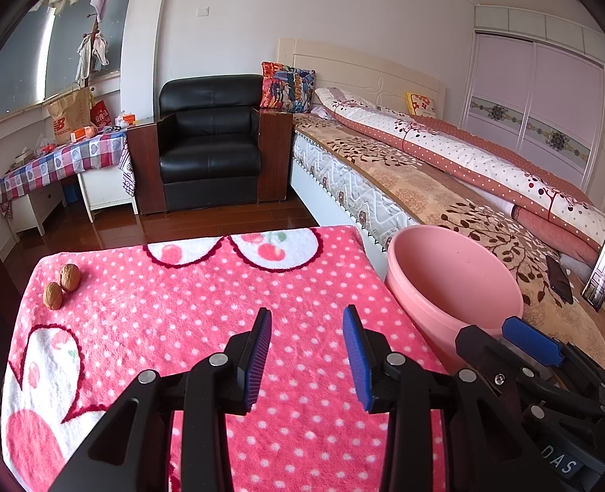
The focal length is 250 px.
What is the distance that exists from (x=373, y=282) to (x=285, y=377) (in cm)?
15.3

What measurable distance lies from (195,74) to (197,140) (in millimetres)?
658

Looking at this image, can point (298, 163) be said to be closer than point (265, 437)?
No

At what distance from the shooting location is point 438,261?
385 mm

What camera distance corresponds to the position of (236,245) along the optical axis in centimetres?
31.1

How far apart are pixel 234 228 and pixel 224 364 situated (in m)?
1.20

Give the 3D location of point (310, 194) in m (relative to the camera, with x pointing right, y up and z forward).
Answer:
(0.038, 0.251, 1.187)

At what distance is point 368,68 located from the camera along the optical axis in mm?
1594

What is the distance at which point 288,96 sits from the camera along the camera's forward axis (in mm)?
1454

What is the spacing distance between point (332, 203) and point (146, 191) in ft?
3.33

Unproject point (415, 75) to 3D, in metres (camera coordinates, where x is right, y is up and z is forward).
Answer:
(1.054, 1.611, 1.722)

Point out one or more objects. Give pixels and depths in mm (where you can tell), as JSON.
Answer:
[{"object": "checked cloth", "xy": [62, 163]}, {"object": "black armchair", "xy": [210, 147], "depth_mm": 1196}, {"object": "pink polka-dot cloth", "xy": [210, 306], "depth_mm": 241}]

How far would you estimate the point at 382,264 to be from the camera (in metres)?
0.70

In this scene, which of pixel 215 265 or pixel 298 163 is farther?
pixel 298 163

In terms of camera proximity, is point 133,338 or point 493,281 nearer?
point 133,338

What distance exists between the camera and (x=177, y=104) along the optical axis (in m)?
1.32

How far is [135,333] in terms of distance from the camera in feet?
0.64

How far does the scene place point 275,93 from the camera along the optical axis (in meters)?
1.41
